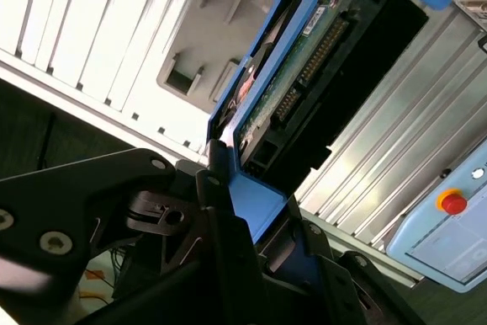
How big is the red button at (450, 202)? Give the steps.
Physical size ≈ 3.5 cm
Opposite edges: (444, 191), (457, 213)
Size in pixels = √((457 - 444)² + (213 - 191)²) = 26 px
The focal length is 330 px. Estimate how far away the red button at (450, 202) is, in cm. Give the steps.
Depth = focal length · physical size / size in pixels = 330 · 3.5 / 26 = 44.4 cm
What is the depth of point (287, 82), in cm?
13.1
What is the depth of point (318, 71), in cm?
12.0
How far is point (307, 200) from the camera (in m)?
0.53
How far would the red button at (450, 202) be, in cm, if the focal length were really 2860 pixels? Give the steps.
Depth = focal length · physical size / size in pixels = 2860 · 3.5 / 26 = 385.0 cm
